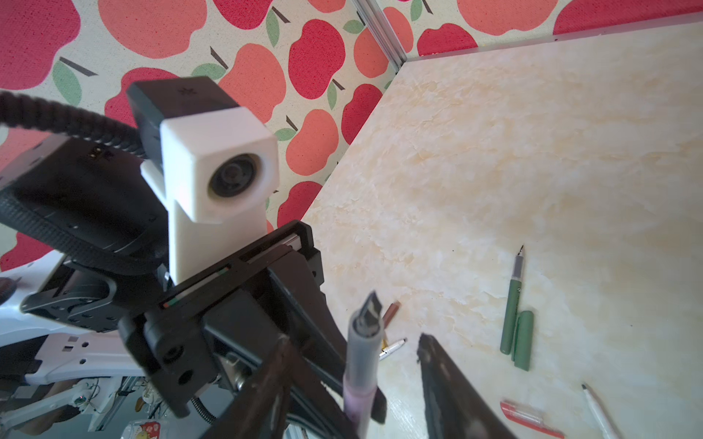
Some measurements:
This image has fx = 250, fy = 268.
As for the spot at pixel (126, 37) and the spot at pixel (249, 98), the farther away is the spot at pixel (249, 98).
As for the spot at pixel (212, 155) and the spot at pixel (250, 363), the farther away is the spot at pixel (250, 363).
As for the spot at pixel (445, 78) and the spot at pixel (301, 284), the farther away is the spot at pixel (445, 78).
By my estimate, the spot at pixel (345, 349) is 10.9 cm from the camera.
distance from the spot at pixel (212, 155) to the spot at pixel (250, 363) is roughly 7.9 cm
